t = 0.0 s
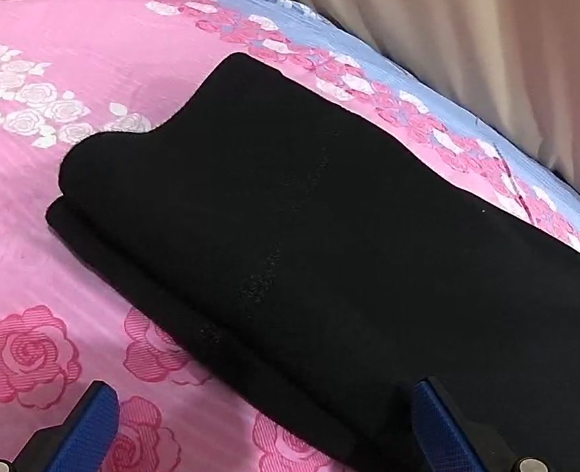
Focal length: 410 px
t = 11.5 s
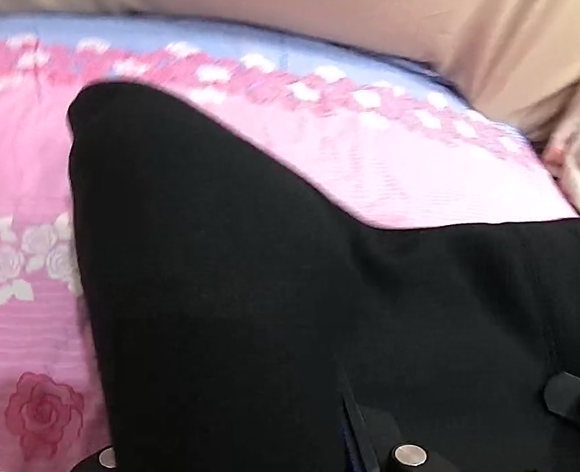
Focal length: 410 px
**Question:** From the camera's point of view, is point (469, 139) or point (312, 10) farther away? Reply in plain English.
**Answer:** Farther: point (469, 139)

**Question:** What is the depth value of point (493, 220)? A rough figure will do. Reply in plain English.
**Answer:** 15 inches or so.

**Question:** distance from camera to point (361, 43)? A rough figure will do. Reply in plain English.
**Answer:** Roughly 21 inches from the viewpoint.

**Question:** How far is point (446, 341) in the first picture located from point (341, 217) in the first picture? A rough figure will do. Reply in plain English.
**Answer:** Roughly 3 inches in a straight line.

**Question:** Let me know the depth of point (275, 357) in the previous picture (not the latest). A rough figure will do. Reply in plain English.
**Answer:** About 5 inches.

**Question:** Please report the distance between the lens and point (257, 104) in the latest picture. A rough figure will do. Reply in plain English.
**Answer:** The camera is 15 inches from point (257, 104) in the latest picture.

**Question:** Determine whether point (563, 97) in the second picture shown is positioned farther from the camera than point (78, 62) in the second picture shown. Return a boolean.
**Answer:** True

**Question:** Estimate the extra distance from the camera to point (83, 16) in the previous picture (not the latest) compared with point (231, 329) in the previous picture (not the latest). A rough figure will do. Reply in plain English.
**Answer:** Roughly 7 inches.

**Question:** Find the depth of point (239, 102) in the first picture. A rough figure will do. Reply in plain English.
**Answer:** I'd estimate 8 inches.

